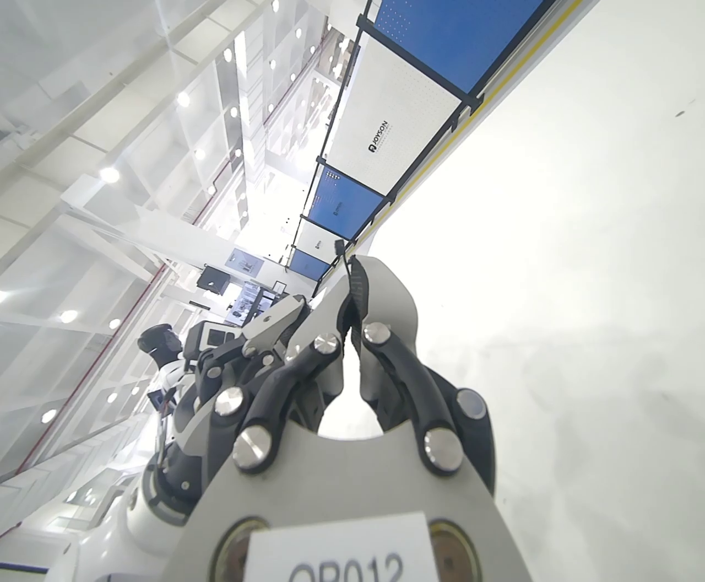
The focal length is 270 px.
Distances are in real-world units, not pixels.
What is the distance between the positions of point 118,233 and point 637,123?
6.328 meters

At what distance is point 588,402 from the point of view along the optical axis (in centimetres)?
12.8

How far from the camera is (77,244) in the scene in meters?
4.765

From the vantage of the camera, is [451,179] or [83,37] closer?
[451,179]

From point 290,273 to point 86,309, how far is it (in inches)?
183.29

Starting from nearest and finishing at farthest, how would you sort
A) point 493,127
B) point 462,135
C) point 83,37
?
point 493,127
point 462,135
point 83,37

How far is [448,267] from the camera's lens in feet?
0.976

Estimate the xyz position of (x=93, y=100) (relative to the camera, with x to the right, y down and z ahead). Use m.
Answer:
(-4.559, -3.017, 4.183)

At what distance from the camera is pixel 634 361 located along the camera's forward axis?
0.118 meters

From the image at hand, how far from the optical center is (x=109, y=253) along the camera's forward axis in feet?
17.007

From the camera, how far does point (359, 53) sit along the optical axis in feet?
6.551

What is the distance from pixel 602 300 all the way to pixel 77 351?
28.567 feet

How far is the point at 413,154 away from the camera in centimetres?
267.2

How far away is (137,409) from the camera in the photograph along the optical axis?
21.837 feet

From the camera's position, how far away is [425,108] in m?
2.232

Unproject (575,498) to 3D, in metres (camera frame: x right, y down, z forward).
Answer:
(0.102, 0.105, 0.115)

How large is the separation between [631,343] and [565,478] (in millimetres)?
74

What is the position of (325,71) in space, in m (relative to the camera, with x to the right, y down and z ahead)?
(-0.942, -6.072, 7.367)

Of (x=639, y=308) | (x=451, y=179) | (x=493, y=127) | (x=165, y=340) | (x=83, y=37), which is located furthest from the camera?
(x=83, y=37)

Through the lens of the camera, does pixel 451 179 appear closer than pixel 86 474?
Yes

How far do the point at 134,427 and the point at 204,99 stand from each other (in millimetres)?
8514

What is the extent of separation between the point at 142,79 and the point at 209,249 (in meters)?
3.318

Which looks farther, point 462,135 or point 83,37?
point 83,37
